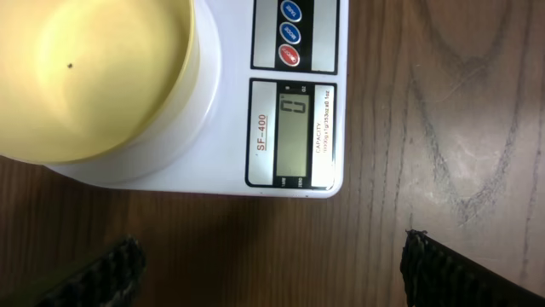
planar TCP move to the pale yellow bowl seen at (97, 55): 10 cm to the left, then 5 cm up
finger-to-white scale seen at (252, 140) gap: 9 cm
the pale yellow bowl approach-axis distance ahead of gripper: 10 cm
